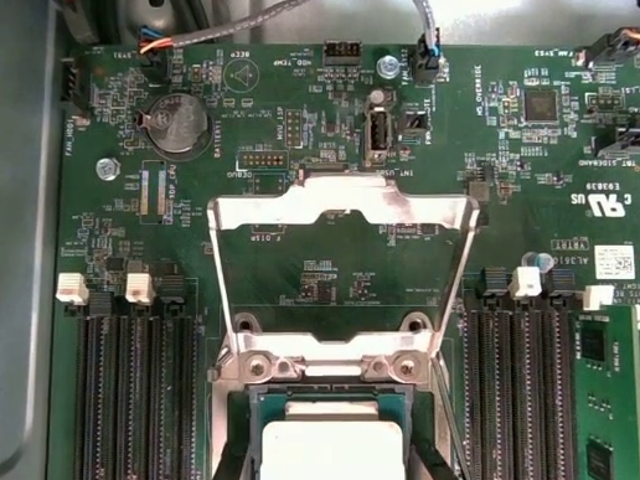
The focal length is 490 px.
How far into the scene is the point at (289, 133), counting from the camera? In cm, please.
16.6 centimetres
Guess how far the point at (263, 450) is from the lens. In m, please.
0.144 metres
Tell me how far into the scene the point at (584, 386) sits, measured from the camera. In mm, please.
149 millimetres
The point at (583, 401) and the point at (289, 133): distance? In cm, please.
12.5 centimetres
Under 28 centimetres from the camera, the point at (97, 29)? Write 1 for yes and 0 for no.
1
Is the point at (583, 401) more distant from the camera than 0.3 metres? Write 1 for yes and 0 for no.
0
